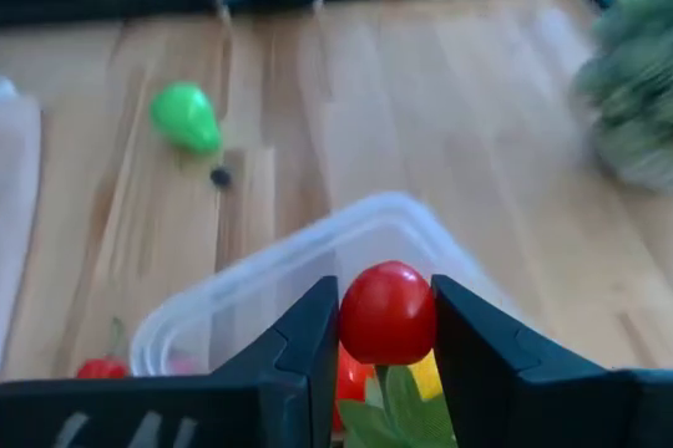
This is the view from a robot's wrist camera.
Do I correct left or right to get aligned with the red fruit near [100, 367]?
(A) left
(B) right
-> A
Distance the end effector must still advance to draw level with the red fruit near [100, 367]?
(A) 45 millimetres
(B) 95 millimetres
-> B
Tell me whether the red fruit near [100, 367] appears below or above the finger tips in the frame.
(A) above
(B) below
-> B
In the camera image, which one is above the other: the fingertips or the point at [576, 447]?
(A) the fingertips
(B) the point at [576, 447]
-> A
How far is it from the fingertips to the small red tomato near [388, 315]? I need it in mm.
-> 16 millimetres.
